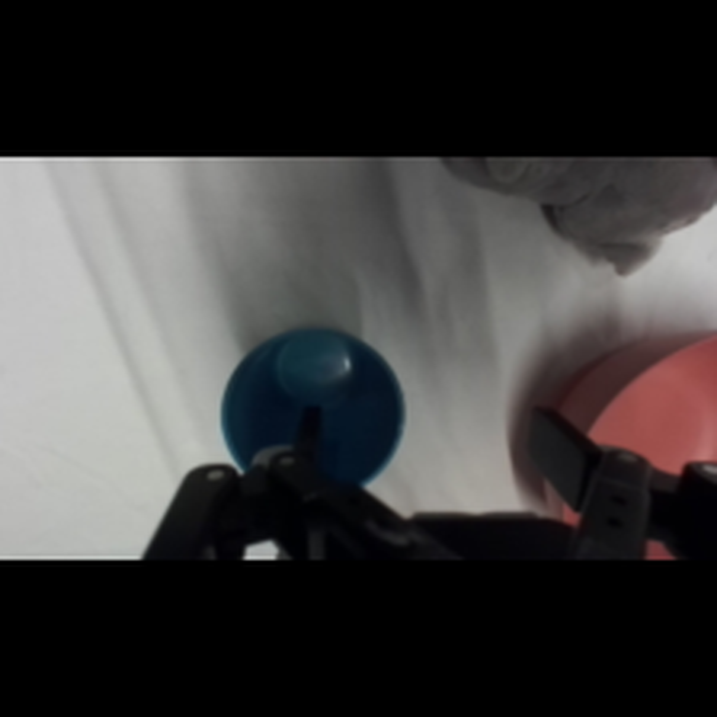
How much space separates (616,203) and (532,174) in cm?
4.3

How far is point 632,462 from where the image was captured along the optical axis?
0.104 metres

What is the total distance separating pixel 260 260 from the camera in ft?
0.726

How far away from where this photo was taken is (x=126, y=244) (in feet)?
0.707

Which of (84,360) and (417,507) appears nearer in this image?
(84,360)

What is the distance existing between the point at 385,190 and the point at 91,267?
0.560 feet

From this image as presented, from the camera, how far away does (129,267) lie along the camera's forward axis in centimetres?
21.8

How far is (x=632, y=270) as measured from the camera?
21.0 centimetres

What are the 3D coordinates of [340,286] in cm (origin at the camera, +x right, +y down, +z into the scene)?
(-1.1, -4.5, 22.7)

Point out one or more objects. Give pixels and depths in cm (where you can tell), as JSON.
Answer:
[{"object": "blue cup", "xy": [312, 404]}, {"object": "pink bowl", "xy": [632, 420], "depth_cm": 25.6}]

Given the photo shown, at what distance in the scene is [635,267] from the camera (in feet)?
0.684

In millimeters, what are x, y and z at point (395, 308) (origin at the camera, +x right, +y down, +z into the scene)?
(21, -33, 232)

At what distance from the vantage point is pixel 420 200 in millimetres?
219

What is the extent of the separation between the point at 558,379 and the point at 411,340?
3.93 inches

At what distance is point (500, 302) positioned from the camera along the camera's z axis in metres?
0.235

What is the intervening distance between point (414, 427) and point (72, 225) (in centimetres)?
22.9

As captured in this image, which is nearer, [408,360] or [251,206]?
[251,206]
